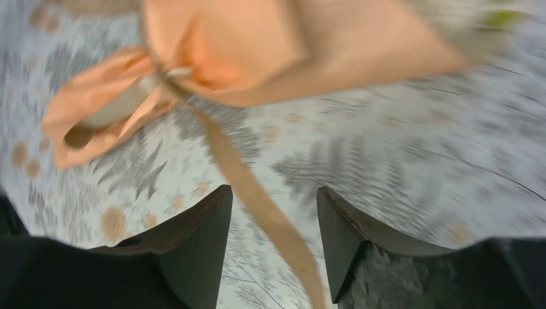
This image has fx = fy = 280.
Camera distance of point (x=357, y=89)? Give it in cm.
25.8 centimetres or so.
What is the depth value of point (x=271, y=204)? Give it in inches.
10.7 inches.
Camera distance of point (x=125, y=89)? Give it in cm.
About 27.5 centimetres from the camera.
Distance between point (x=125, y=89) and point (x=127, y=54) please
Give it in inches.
I'd say 1.7 inches.
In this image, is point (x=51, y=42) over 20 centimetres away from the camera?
yep
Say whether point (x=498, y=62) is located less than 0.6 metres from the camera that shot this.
yep
